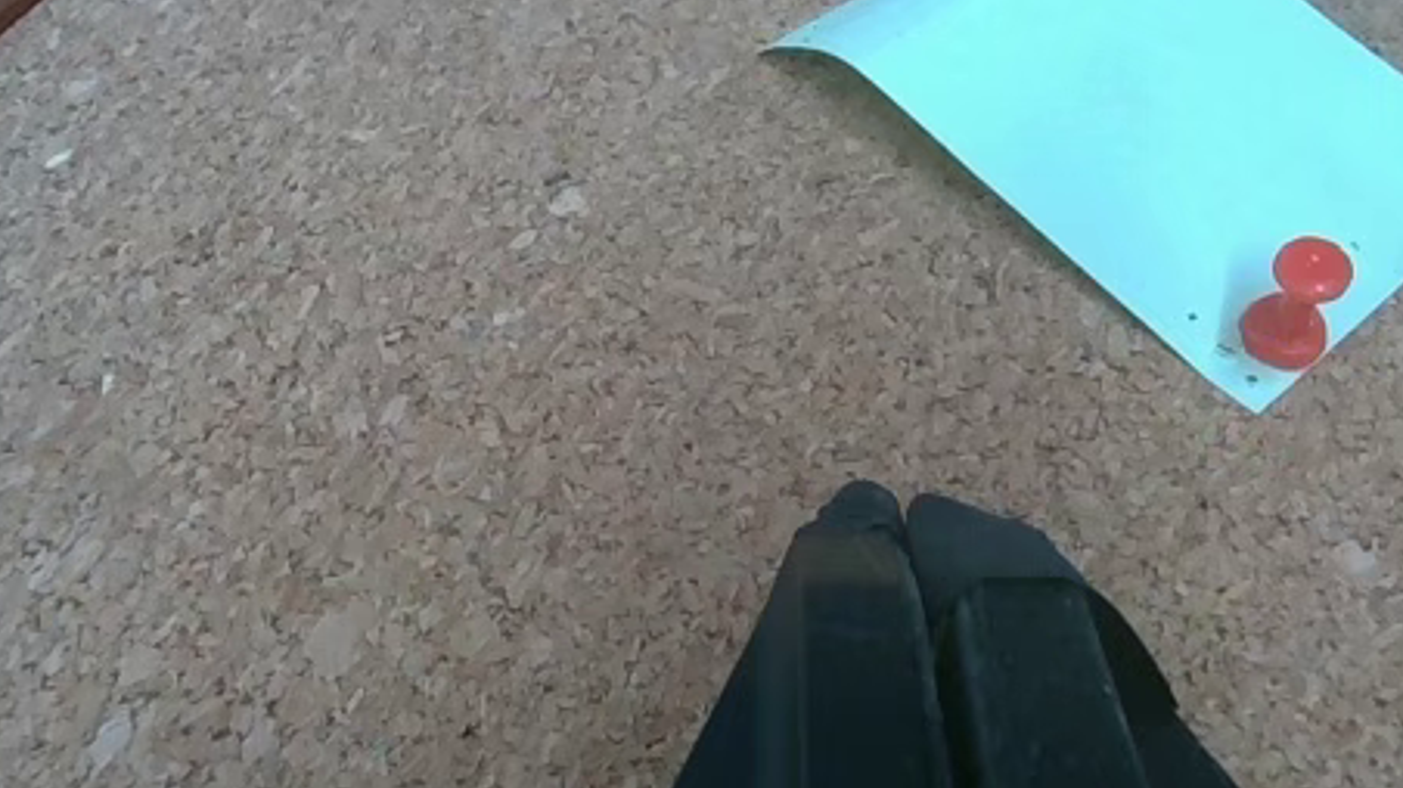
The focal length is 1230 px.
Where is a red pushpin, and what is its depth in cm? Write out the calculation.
Pixel: (1283, 333)
Edges: (1267, 364), (1328, 242)
Size in pixels = sqrt((1328 - 1267)^2 + (364 - 242)^2) = 136 px
Real size: about 1.3 cm
Distance from the camera = focal length * real size / size in pixels = 1230 * 1.3 / 136 = 11.8 cm
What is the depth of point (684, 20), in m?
0.15
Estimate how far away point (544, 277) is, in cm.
12.5
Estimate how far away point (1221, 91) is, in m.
0.14
